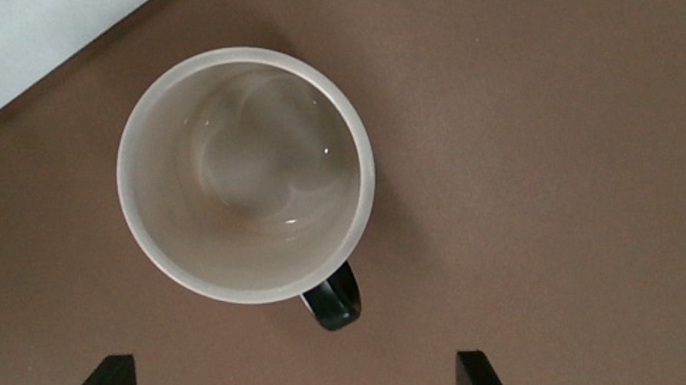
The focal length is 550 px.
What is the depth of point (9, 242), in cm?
29.1
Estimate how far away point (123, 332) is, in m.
0.296
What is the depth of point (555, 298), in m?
0.289
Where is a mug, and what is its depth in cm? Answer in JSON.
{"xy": [248, 176], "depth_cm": 28.4}
